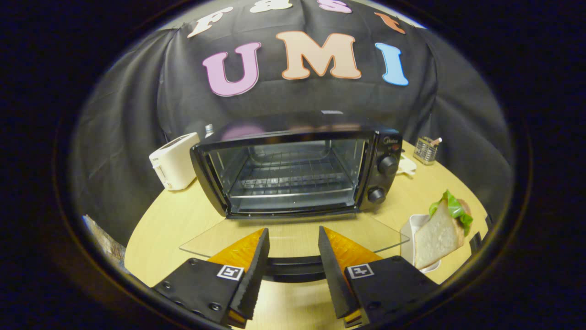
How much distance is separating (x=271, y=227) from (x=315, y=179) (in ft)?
0.500

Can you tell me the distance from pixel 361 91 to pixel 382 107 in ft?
0.451

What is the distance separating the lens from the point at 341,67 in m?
0.467

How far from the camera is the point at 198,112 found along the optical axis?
1.840ft

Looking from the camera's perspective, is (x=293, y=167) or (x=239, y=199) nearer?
(x=239, y=199)

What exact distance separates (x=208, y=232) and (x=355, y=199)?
0.321 meters

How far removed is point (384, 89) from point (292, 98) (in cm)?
44.2

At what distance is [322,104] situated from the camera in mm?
576

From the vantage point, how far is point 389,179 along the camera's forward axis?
0.234 m

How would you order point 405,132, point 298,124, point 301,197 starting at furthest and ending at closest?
point 405,132 > point 301,197 > point 298,124

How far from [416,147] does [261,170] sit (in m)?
0.601

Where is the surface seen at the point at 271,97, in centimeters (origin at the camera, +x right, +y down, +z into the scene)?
(-10.6, -35.2, 55.3)

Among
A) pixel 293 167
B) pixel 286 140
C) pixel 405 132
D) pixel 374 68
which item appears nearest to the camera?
pixel 286 140

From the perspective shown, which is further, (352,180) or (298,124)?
(352,180)

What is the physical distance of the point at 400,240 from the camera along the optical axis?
200 millimetres

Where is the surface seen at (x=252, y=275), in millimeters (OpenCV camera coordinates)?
(-26, 71, 65)

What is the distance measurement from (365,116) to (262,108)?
0.466 metres

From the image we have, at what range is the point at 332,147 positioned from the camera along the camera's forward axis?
0.400 m

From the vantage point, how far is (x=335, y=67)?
46.9 centimetres

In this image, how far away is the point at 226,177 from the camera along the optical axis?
260mm

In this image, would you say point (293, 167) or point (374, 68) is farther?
point (374, 68)

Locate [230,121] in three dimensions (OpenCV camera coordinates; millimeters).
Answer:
(-303, -258, 607)

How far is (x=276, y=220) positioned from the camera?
0.304 metres
